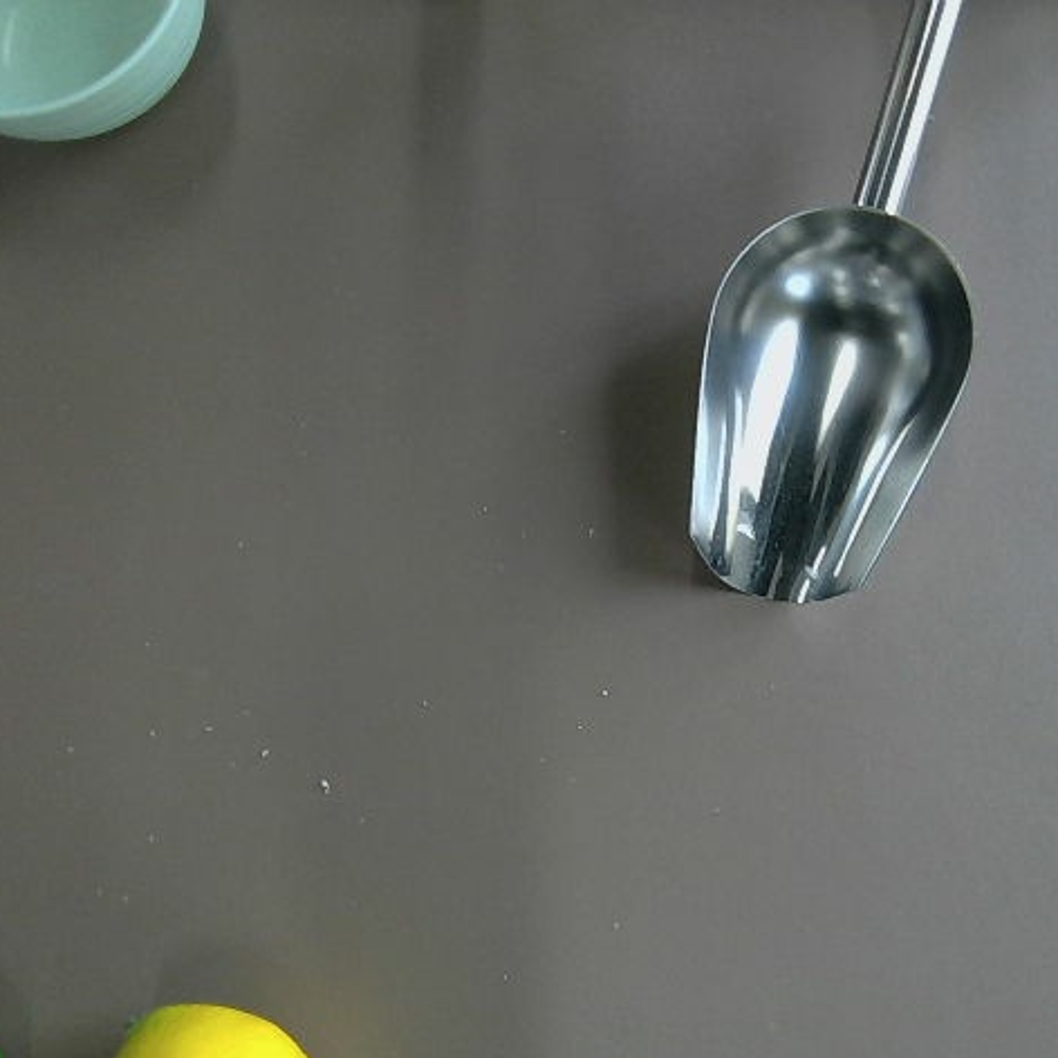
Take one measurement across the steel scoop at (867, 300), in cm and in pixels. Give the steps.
Actual size ≈ 9.1 cm
Edge pixels: (723, 282), (972, 313)
Apparent size = √((972 - 723)² + (313 - 282)²) = 251 px
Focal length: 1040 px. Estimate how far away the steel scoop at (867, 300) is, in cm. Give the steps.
Depth = focal length · actual size / apparent size = 1040 · 9.1 / 251 = 37.7 cm
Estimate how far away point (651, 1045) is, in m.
0.384
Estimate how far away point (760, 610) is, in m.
0.406
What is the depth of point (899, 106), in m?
0.379
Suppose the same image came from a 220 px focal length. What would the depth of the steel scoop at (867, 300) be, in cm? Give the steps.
Depth = focal length · actual size / apparent size = 220 · 9.1 / 251 = 8.0 cm
